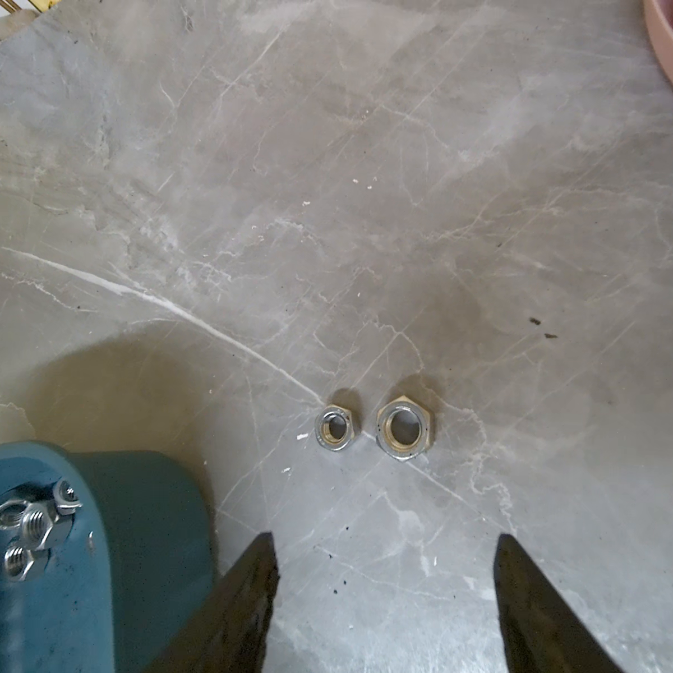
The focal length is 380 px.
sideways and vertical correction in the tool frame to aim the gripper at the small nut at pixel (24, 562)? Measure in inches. Left: 7.9 in, down: 4.6 in
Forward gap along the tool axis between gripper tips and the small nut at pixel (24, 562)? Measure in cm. 7.6 cm
